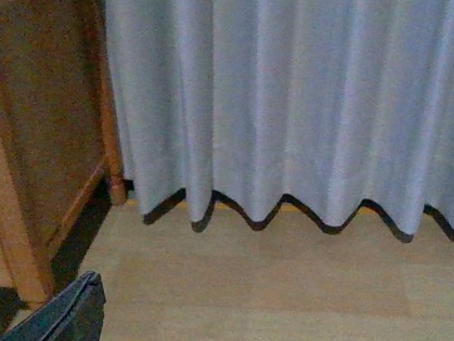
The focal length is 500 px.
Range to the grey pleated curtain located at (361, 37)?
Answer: 743mm
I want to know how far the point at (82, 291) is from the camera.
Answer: 92mm
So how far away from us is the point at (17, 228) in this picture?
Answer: 609mm
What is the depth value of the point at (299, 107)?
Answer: 864mm
